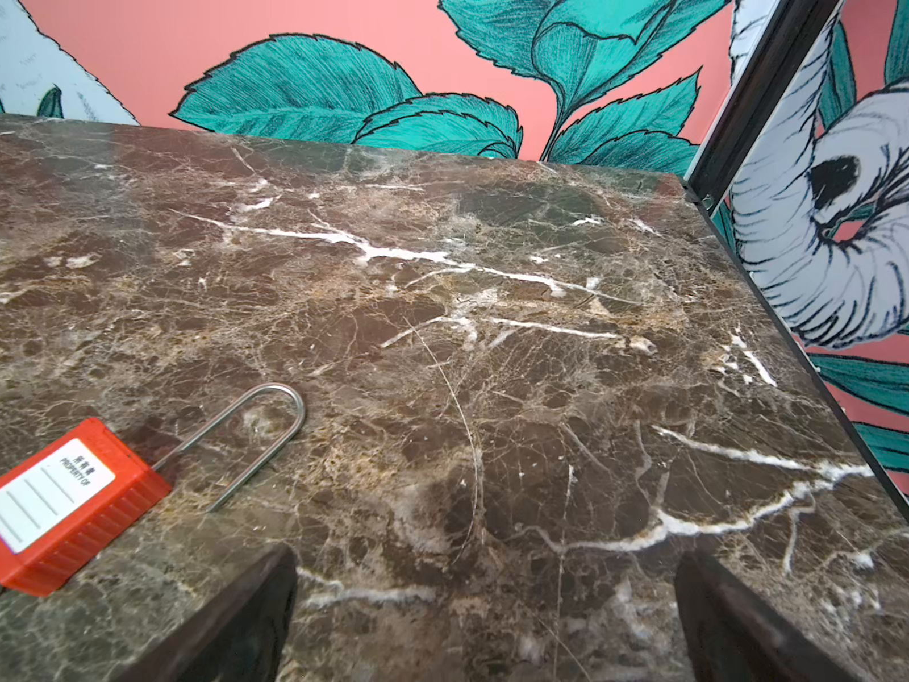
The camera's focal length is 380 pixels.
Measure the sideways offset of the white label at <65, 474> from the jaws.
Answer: Left: 154 millimetres
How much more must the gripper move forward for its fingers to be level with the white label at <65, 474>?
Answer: 48 millimetres
